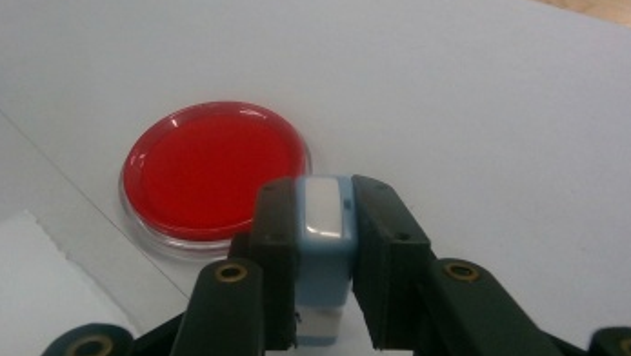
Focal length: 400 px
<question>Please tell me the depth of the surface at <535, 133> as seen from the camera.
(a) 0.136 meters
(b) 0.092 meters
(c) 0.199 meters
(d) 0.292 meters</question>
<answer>(c)</answer>
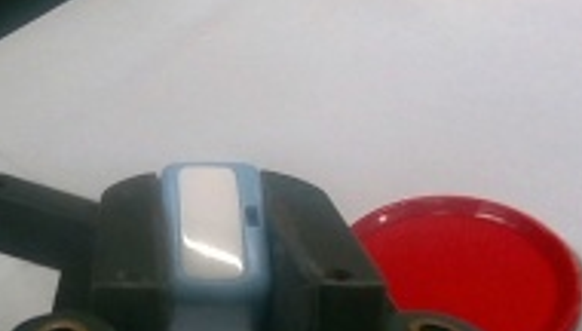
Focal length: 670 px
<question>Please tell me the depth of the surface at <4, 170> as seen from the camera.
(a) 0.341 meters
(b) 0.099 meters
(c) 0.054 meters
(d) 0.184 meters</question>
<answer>(a)</answer>
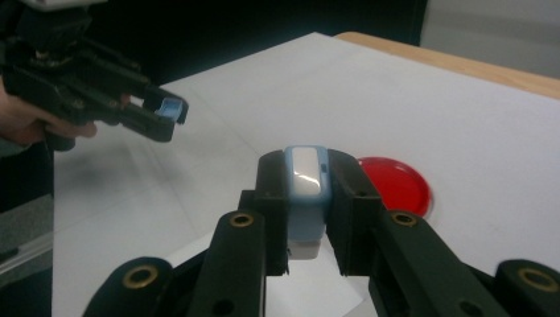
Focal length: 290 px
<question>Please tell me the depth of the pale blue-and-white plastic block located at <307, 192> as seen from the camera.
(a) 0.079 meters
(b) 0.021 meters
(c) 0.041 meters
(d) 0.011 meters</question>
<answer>(a)</answer>
